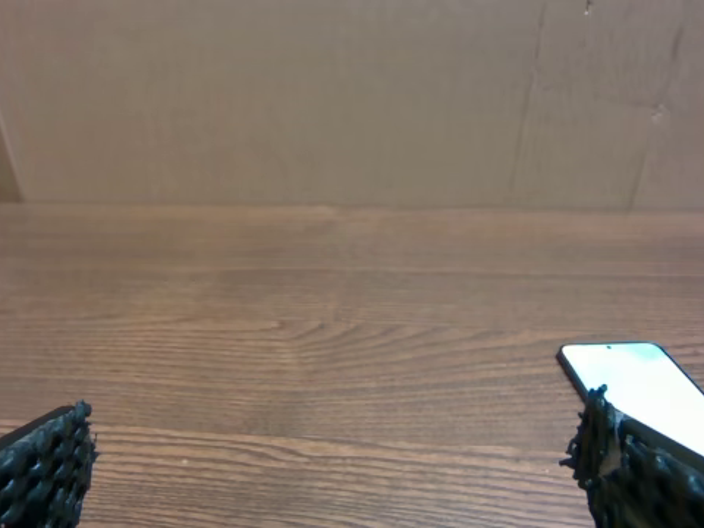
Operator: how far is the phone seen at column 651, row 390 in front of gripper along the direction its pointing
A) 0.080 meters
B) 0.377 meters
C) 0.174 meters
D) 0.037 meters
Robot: C) 0.174 meters
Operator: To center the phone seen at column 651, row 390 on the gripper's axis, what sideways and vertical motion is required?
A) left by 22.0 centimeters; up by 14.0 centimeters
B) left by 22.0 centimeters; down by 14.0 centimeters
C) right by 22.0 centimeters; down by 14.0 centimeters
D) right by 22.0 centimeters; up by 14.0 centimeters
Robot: C) right by 22.0 centimeters; down by 14.0 centimeters
